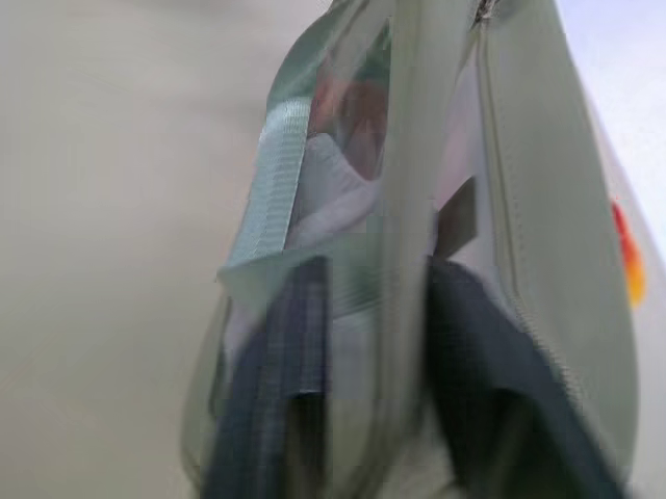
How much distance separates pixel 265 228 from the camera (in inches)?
6.36

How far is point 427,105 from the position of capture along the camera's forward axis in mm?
90

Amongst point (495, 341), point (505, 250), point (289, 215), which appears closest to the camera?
point (495, 341)

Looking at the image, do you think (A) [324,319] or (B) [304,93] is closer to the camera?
(A) [324,319]

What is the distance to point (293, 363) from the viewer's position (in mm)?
63

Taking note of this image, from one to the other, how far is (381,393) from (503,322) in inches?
0.92

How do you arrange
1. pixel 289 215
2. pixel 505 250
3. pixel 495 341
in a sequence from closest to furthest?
pixel 495 341
pixel 505 250
pixel 289 215

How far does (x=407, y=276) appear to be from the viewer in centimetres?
7.7

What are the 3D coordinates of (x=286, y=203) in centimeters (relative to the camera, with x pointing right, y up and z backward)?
(-1.6, 1.8, -15.8)

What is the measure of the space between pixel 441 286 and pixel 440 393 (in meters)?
0.02

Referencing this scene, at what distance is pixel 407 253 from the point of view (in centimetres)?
7.9

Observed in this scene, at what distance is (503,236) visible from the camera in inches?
4.39

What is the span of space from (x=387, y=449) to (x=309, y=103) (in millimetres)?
140

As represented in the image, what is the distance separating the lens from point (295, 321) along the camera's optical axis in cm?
6.8

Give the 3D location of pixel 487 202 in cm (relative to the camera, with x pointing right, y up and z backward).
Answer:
(4.5, 1.4, -11.6)

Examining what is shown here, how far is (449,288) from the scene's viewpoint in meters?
0.07

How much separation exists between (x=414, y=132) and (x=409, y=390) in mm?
52

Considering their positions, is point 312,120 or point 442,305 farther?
point 312,120

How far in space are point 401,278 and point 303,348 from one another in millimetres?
24

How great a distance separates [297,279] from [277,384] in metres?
0.02

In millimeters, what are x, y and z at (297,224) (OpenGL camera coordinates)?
(-11, 9, -147)

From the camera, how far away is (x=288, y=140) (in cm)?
17.2
